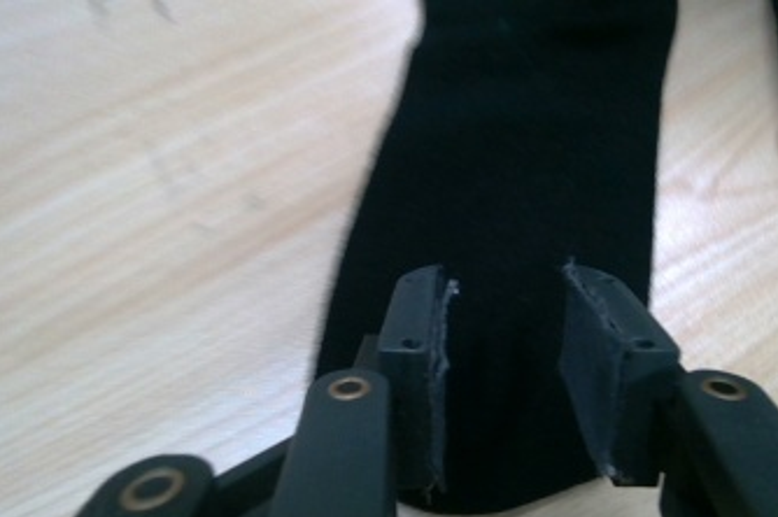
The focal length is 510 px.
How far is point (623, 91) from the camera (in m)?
0.158
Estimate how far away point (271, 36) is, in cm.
17.1
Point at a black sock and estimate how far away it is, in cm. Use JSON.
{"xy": [511, 187], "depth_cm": 13.5}
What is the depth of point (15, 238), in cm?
13.7
